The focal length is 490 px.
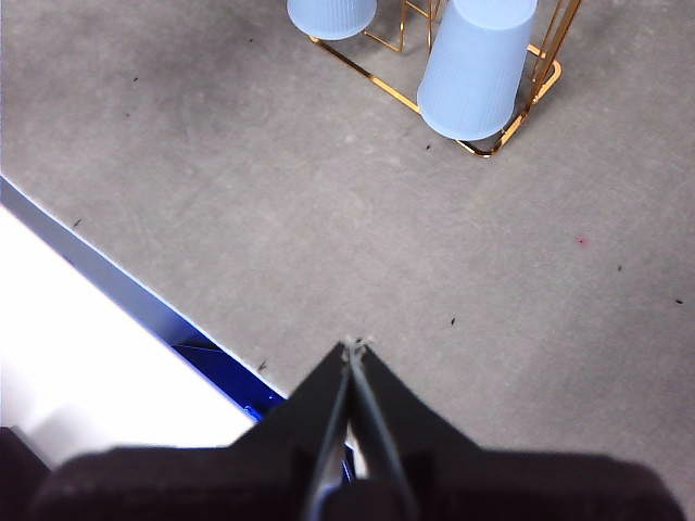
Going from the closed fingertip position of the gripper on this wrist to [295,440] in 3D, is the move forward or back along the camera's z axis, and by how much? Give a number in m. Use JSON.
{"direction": "back", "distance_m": 0.053}

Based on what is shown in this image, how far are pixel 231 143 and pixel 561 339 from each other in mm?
342

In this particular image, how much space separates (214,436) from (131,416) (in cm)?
7.0

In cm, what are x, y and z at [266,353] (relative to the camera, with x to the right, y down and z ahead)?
(-7.4, 7.8, 40.6)

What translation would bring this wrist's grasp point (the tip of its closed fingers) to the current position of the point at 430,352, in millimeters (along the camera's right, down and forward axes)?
(61, 51, 268)

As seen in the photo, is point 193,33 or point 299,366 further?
point 193,33

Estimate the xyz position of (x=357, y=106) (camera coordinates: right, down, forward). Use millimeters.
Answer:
(1, -148, 474)

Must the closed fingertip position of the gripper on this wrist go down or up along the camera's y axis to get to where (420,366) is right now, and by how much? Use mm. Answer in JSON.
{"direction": "down", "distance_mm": 62}

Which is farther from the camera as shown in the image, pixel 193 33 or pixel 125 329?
pixel 193 33

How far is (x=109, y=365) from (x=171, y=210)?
143 mm

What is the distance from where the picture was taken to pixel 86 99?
48.6 cm

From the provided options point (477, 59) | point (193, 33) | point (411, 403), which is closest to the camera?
point (411, 403)

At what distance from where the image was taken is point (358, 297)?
1.371 ft

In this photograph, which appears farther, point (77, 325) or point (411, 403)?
point (77, 325)

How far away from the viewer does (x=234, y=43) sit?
0.50 meters

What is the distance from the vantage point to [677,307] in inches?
15.90

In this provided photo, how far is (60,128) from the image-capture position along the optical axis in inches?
18.76

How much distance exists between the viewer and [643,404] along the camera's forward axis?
0.38 meters

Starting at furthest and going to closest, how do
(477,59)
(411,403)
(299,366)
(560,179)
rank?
(560,179), (299,366), (477,59), (411,403)

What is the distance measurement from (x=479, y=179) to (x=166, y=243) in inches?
11.30

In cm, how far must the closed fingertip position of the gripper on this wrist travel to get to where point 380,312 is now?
28.1

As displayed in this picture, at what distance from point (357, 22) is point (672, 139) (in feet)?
1.00

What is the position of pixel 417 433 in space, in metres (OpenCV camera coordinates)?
(0.011, 0.030, 0.084)

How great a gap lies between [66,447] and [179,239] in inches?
7.49

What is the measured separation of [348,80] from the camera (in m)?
0.48

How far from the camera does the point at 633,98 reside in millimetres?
464

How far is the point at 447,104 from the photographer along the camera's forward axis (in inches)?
15.20
